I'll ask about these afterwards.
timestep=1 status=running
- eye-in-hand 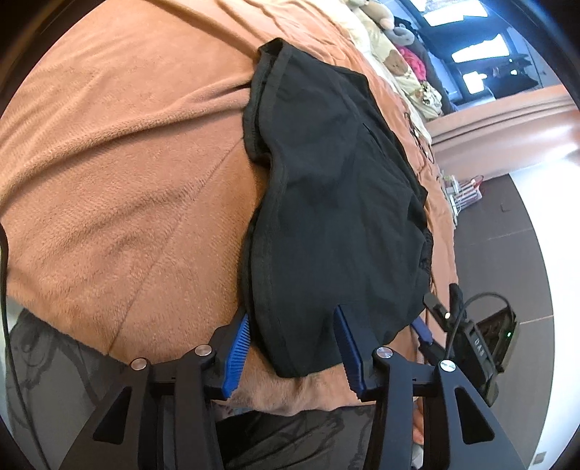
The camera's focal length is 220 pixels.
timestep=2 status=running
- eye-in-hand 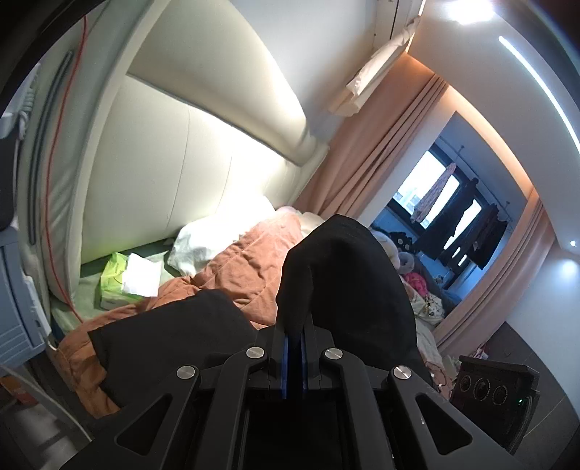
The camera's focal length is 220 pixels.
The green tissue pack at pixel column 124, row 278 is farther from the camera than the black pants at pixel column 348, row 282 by 209 millimeters.
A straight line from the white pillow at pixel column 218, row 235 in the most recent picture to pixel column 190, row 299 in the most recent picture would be 271 millimeters long.
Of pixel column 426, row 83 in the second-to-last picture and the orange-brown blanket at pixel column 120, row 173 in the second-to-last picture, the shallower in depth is the orange-brown blanket at pixel column 120, row 173 in the second-to-last picture.
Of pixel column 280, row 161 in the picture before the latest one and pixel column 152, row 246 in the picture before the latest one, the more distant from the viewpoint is pixel column 280, row 161 in the picture before the latest one.
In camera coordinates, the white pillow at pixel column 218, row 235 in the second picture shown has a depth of 600 millimeters.
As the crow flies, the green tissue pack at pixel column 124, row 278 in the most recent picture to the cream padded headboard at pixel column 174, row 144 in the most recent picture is 289 millimeters.
